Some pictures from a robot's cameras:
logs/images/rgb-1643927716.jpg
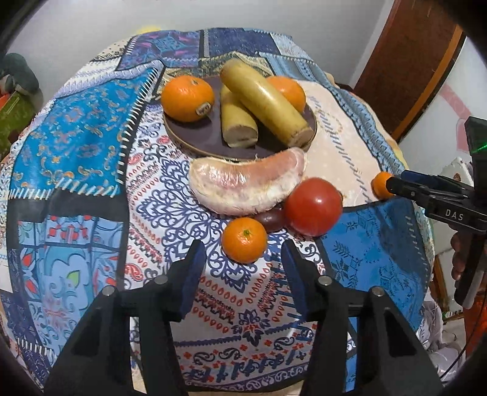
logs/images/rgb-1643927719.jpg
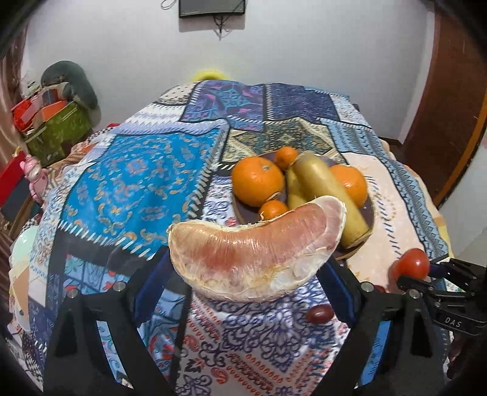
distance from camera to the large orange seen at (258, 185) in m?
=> 0.198 m
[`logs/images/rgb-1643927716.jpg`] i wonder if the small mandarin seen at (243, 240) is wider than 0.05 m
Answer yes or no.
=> No
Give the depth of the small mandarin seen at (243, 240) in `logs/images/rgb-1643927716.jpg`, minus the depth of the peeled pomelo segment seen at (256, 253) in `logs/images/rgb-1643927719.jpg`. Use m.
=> 0.034 m
